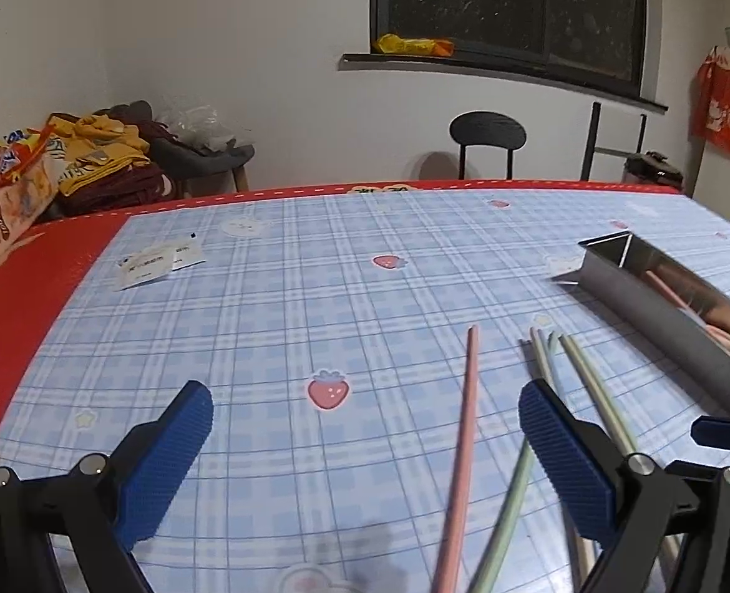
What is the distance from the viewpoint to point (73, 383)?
208 mm

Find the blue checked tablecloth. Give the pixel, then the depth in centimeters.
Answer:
(305,284), 31.7 centimeters

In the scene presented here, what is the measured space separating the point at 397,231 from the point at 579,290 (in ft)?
0.65

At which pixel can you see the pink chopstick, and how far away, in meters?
(462, 479), 0.172 meters

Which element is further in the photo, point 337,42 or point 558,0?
point 558,0

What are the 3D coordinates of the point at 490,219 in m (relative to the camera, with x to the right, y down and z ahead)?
(0.150, -0.091, 0.435)

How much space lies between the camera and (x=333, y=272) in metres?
0.33

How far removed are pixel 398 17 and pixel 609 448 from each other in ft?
4.52

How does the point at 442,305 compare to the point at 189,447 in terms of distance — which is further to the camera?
the point at 442,305

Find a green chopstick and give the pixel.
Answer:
(498, 527)

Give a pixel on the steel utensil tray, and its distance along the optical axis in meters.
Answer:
(672,328), 0.225 meters

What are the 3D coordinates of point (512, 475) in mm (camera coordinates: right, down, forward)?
(75, 93, 172)

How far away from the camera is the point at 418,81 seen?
3.605 feet

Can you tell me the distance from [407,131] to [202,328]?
1.11 meters

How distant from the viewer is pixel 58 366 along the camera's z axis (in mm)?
219

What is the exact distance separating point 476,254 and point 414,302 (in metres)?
0.11

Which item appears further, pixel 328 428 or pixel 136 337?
pixel 136 337

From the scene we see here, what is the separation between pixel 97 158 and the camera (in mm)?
579

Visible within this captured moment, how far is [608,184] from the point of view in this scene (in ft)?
1.98

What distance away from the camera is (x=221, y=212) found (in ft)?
1.46

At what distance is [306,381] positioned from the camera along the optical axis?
0.23 meters
